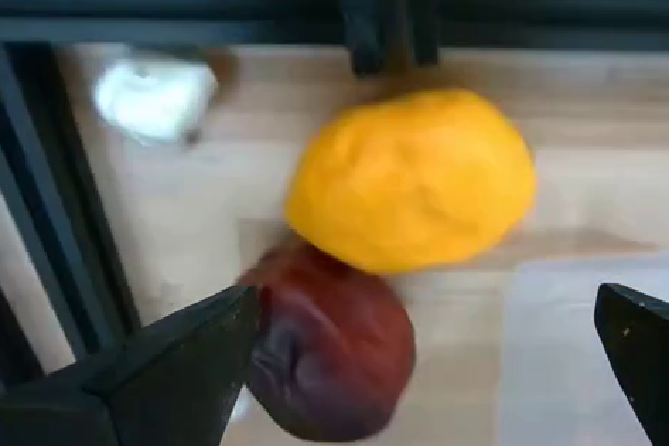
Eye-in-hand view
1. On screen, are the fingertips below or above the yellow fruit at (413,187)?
Below.
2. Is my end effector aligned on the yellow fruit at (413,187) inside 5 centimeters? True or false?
True.
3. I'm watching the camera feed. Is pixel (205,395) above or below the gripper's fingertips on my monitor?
Below.
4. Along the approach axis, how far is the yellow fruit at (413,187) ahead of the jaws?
2.0 centimeters.
